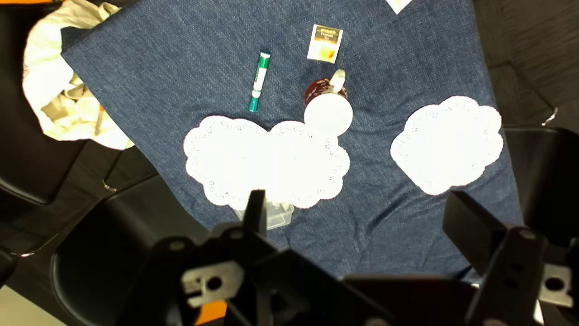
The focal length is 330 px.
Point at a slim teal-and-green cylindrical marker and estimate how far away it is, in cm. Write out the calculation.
Location: (264, 55)
Endpoints: (252, 112), (266, 51)
Span in the image = √((266 − 252)² + (112 − 51)²) = 63 px
Real span ≈ 13.4 cm
Depth = focal length × real span / span in the image = 330 × 13.4 / 63 = 70.2 cm
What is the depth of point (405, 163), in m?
0.815
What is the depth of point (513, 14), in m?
1.284
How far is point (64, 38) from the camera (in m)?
0.675
